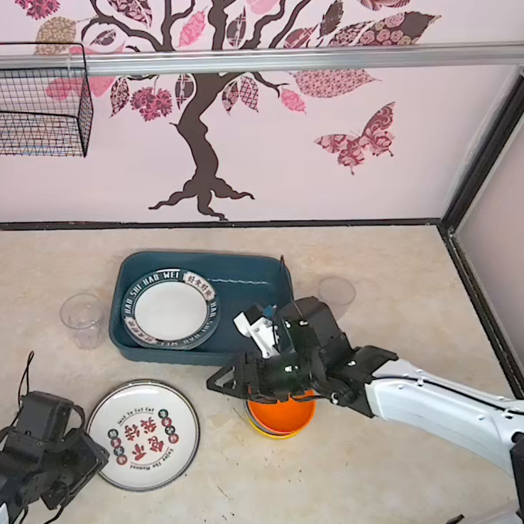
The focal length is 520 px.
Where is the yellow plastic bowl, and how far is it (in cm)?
(270, 435), 84.9 cm
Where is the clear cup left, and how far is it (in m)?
(83, 312), 1.047 m
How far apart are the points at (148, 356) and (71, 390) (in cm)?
15.9
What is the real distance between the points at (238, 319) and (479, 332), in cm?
56.4
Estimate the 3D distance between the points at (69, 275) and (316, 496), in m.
0.669
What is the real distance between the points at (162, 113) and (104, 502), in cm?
74.4
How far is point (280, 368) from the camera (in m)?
0.740
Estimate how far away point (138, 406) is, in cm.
93.7
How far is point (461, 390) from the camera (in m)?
0.542
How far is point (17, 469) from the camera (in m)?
0.584
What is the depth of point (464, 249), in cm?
124.2
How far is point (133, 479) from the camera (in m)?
0.848
